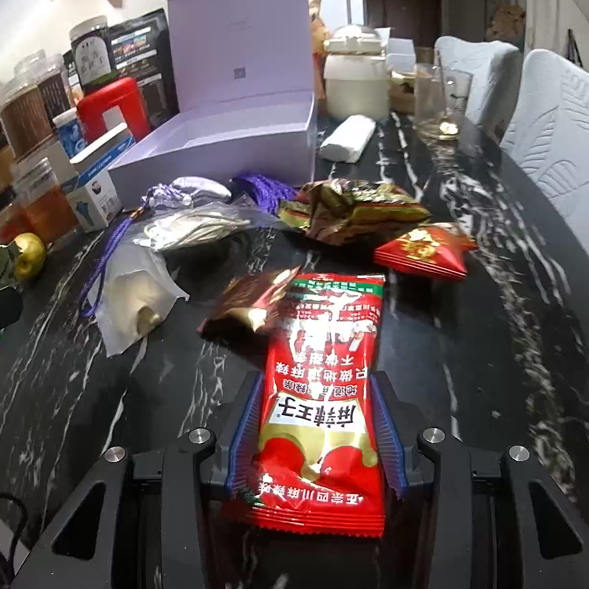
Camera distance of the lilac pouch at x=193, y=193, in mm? The lilac pouch at x=193, y=193 sits about 216mm away.
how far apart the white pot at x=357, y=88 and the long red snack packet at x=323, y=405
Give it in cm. Estimated: 41.4cm.
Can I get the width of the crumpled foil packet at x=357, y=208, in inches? Around 1.5in across.
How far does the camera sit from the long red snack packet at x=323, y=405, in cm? The long red snack packet at x=323, y=405 sits about 10.3cm away.
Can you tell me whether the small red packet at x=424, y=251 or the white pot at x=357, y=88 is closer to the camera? I'd say the small red packet.
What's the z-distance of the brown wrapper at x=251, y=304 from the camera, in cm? 13.8cm or so.
